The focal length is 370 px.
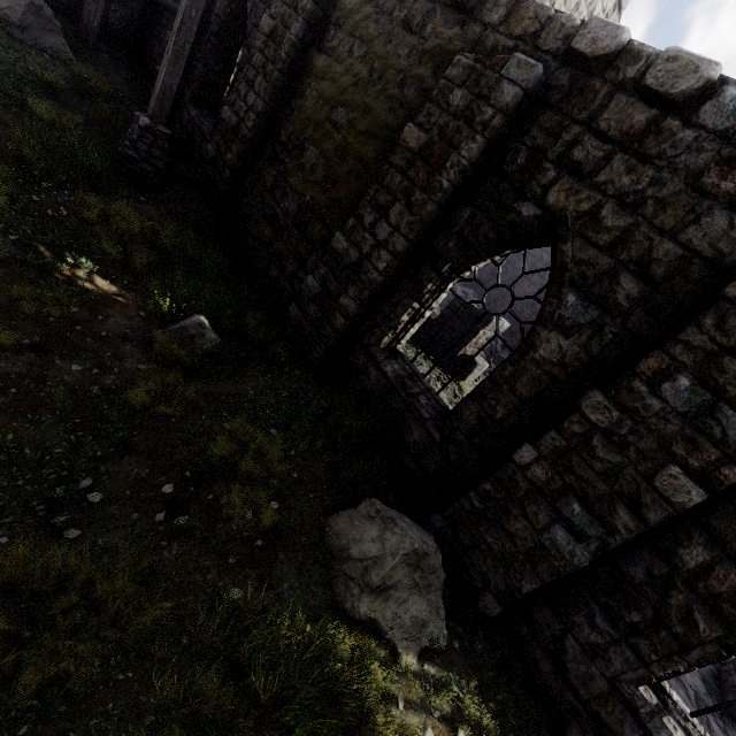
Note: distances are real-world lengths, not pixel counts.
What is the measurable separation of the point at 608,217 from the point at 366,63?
525 cm

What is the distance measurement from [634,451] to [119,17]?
74.0ft

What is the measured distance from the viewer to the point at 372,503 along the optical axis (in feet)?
15.2

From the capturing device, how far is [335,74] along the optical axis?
23.4 ft

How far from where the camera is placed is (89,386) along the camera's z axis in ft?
15.0

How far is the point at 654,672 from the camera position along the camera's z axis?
157 inches

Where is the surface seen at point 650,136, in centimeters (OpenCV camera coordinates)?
(315, -259, 411)

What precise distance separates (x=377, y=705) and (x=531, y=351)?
13.3 ft

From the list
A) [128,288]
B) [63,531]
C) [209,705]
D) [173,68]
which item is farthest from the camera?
[173,68]

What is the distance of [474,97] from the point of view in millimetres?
5051

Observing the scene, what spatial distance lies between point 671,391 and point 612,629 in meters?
2.81

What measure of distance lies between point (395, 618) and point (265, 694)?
1511 millimetres

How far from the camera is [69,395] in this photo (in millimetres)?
4375

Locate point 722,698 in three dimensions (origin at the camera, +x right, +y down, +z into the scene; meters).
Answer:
(6.87, 6.40, 7.12)

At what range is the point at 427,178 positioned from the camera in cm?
547

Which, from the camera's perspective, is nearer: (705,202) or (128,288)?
(705,202)

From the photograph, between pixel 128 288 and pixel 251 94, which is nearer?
pixel 128 288

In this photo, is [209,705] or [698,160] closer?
[209,705]

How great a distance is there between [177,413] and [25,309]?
2450 mm

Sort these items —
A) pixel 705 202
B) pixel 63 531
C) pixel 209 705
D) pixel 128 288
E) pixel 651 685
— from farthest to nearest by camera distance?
pixel 128 288 → pixel 651 685 → pixel 705 202 → pixel 63 531 → pixel 209 705

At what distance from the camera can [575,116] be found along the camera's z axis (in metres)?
4.57

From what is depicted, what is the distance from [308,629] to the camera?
335cm

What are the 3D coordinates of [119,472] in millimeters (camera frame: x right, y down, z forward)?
(-2680, 1120, 3961)
